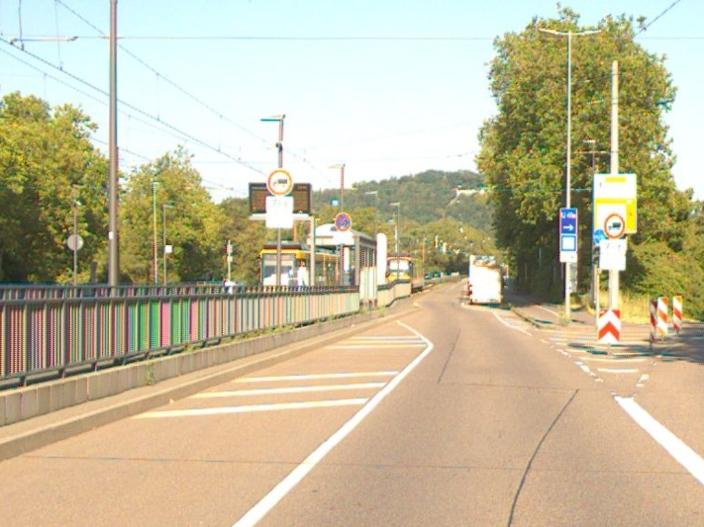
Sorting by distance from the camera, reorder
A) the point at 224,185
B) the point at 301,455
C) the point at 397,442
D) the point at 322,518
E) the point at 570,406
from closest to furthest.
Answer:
the point at 322,518, the point at 301,455, the point at 397,442, the point at 570,406, the point at 224,185

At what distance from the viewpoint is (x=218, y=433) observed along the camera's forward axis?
16723 mm

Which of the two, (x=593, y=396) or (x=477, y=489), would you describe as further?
(x=593, y=396)

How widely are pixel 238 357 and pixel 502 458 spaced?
14273 mm

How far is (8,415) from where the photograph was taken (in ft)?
49.8

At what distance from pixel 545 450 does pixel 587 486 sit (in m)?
2.82

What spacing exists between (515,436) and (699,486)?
4448mm

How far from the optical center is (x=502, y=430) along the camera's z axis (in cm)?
1748

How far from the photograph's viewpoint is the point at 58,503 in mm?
11356

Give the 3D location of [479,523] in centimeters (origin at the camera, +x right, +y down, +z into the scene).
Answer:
(84, 163, 1047)

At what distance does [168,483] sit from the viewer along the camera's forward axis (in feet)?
40.8

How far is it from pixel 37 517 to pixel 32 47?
20.4 metres

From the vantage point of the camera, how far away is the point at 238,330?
29233mm

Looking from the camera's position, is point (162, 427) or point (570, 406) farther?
point (570, 406)

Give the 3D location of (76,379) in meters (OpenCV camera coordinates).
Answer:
(-3.05, 1.23, 18.27)

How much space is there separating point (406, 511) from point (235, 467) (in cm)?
290

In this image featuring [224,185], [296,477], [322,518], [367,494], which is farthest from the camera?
[224,185]

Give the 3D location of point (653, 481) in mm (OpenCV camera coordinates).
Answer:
(2464, 1703, 12916)

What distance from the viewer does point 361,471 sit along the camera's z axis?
1343cm

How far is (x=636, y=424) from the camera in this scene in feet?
61.9

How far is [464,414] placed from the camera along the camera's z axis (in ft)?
64.5

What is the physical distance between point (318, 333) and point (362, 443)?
25099 millimetres
